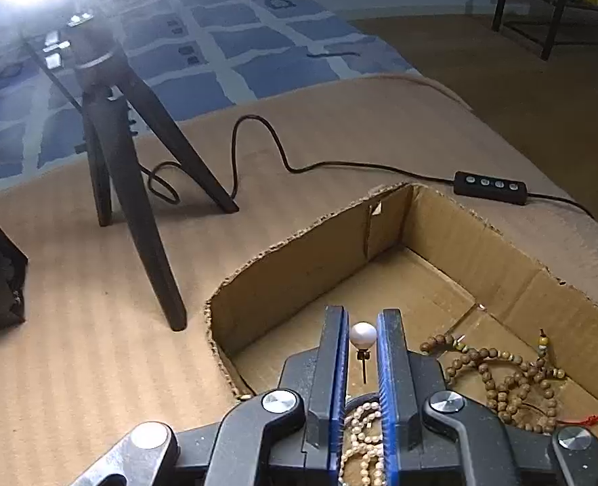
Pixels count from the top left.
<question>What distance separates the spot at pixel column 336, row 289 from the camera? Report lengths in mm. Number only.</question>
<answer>285</answer>
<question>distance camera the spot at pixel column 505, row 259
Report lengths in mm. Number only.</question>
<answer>238</answer>
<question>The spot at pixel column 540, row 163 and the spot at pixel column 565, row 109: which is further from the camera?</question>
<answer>spot at pixel column 565, row 109</answer>
